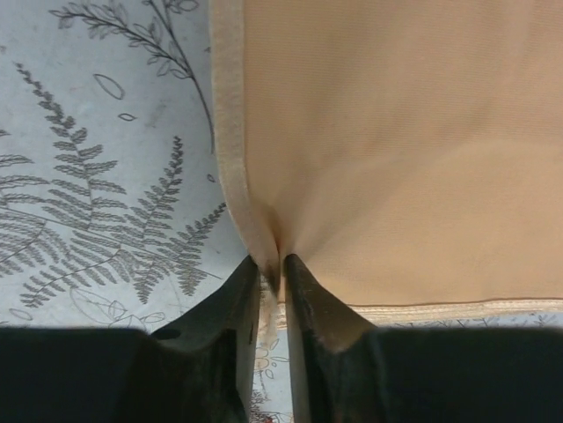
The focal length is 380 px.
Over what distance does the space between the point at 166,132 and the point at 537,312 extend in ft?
0.647

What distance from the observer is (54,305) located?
0.496 feet

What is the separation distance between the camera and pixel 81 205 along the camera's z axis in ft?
0.406

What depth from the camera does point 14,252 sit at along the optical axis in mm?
132

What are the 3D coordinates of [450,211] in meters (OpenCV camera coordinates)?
(0.063, 0.000, 0.142)

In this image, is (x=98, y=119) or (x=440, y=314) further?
(x=440, y=314)

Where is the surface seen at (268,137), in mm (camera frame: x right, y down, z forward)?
(-4, -22, 116)

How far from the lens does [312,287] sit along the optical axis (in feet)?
0.351

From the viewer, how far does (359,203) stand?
13.5 cm

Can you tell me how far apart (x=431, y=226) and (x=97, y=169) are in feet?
0.392

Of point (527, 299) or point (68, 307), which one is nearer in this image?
point (68, 307)

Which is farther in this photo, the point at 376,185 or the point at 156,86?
the point at 376,185

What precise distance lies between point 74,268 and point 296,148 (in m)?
0.094

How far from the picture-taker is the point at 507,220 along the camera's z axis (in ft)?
0.485

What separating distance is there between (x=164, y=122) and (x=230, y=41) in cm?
3.0

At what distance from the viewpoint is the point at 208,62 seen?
10.1 cm

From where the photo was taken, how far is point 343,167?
0.410ft

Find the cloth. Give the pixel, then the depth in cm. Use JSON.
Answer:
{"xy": [443, 150], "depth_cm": 12.6}
